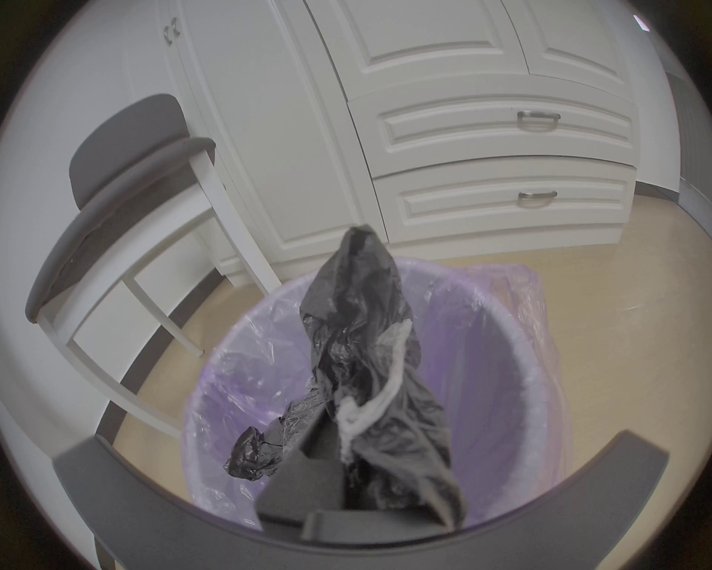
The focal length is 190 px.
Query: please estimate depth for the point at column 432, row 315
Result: 145 mm
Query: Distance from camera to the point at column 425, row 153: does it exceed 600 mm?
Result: no
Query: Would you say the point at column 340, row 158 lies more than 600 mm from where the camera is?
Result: no
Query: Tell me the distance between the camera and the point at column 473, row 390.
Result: 102 mm
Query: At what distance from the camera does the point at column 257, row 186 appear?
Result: 484 mm
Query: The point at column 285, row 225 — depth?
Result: 558 mm
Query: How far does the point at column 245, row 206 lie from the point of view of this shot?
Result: 536 mm
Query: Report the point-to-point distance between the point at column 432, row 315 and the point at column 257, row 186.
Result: 578 mm
